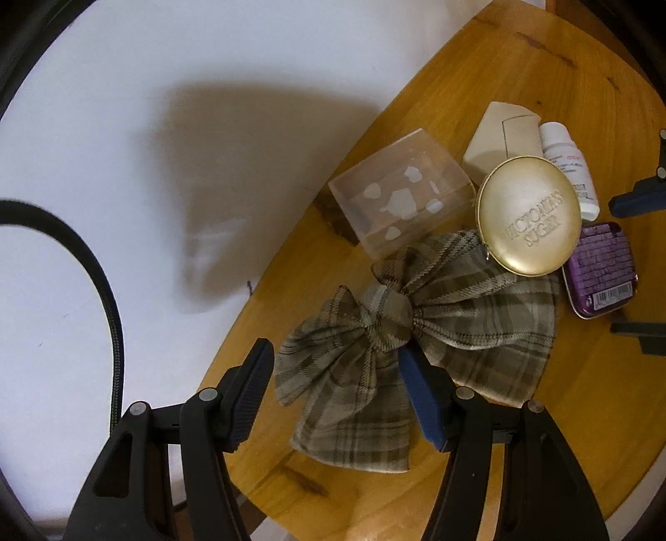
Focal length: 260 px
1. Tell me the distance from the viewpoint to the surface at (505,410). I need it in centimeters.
Looks like 6.0cm.
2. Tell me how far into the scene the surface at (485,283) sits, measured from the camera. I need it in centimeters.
I'd estimate 9.6cm.
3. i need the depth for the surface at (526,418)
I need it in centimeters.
About 5.1cm.
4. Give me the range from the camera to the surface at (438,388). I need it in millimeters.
It's roughly 72mm from the lens.
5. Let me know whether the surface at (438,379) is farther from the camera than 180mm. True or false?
false
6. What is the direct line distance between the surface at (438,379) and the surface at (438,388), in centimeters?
Looks like 0.5cm.
